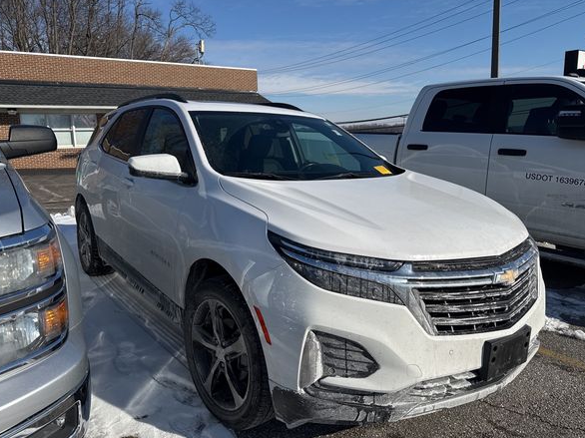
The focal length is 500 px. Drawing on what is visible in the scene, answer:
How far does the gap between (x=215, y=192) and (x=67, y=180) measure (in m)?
16.3

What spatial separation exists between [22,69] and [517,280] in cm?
2300

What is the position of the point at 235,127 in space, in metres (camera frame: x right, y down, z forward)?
(-0.40, -0.65, 3.49)

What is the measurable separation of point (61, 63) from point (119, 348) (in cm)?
2141

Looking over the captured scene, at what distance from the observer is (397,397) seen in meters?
2.13

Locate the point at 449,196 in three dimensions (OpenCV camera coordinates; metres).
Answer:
(0.99, -0.15, 3.14)

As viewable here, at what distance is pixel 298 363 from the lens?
2.12 meters

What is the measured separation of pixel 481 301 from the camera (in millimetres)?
2265

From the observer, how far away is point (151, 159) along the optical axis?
2.96 meters

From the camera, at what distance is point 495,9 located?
15.5m

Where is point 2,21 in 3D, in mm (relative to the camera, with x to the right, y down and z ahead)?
(-23056, -15716, 39170)

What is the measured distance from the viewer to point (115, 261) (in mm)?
4144

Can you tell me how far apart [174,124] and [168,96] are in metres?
0.55

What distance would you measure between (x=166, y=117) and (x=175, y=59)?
156ft

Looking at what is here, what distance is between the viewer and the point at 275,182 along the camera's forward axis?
9.60 feet

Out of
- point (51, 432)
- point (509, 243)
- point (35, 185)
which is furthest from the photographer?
point (35, 185)

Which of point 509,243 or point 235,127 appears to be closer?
point 509,243

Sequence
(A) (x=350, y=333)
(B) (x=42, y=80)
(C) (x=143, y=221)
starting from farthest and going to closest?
(B) (x=42, y=80) > (C) (x=143, y=221) > (A) (x=350, y=333)

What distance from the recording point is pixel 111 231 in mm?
4153

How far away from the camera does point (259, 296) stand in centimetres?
225

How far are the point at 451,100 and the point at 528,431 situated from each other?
4259mm

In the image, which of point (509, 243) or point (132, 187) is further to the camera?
point (132, 187)

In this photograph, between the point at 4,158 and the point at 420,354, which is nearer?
the point at 420,354
